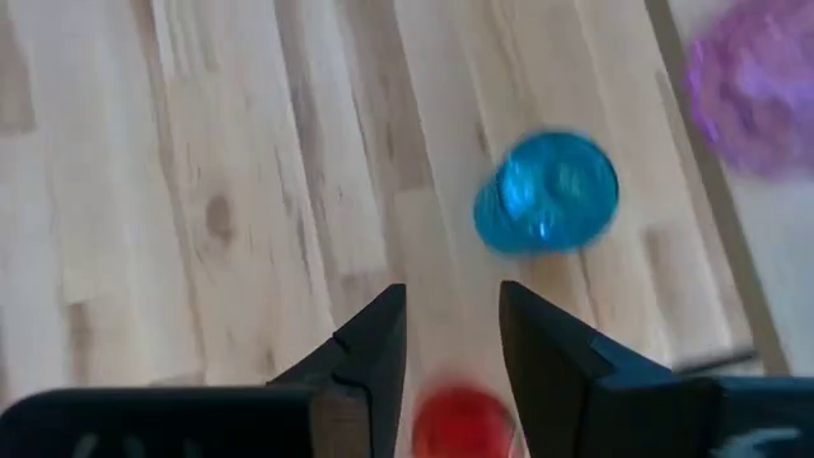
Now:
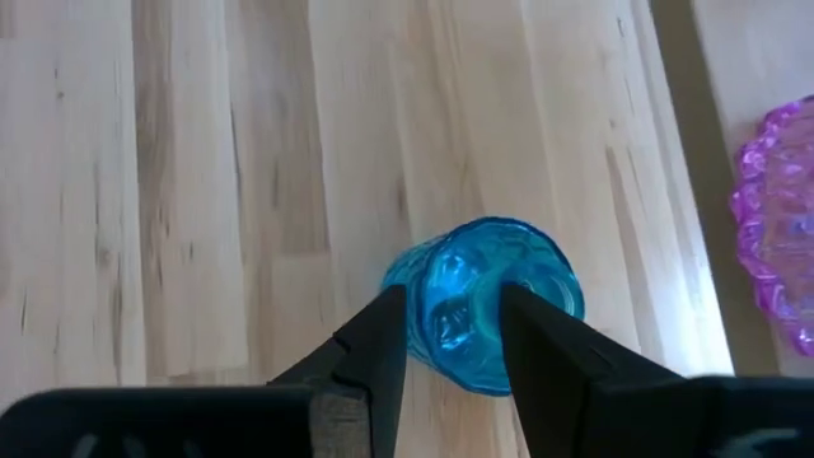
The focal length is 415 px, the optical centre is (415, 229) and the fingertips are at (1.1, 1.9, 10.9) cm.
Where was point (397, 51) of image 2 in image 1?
[465, 26]
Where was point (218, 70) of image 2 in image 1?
[340, 68]
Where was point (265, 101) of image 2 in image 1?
[373, 80]
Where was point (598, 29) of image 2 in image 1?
out of view
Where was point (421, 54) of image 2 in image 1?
[484, 25]
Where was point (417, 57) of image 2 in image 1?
[481, 28]
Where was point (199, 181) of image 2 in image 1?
[338, 144]
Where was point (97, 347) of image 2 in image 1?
[294, 259]
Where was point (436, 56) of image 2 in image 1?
[497, 23]
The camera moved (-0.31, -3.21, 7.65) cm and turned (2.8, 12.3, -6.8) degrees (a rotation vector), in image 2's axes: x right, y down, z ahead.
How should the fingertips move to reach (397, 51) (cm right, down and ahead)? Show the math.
In image 1: (465, 26)
Lens distortion: small
Corrected for the turn = (465, 26) rotated by (-2.8, -12.3, 6.8) degrees = (397, 54)
Disparity in y = 54 - 51 = 3 px, too small to triangulate
Estimated depth: about 24.0 cm
Right of the camera = (x - centre x) * depth / focal length = (397 - 415) * 24.0 / 415 = -1.0 cm
Down from the camera = (y - centre y) * depth / focal length = (51 - 229) * 24.0 / 415 = -10.3 cm
Offset = (right, down, depth) - fingertips = (-1.0, -10.3, 24.0) - (1.1, 1.9, 10.9) = (-2.1, -12.2, 13.1) cm
Would the fingertips close on that exact spot? no
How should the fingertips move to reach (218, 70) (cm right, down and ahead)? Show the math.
In image 1: (340, 68)
Lens distortion: small
Corrected for the turn = (340, 68) rotated by (-2.8, -12.3, 6.8) degrees = (265, 69)
Disparity in x = 265 - 218 = 47 px
Pixels from centre = 265 - 415 = -150 px
Depth = (focal length * move right - pixels from centre * move ahead) / disparity = (415 * (-0.31) - (-150) * 7.65) / 47 = (-128.65 - (-1147.5)) / 47 = 1018.85 / 47 = 21.7 cm
Right of the camera: about -10.5 cm
Down from the camera: about -8.4 cm
Offset = (right, down, depth) - fingertips = (-10.5, -8.4, 21.7) - (1.1, 1.9, 10.9) = (-11.6, -10.3, 10.8) cm
Would the fingertips close on that exact spot? no
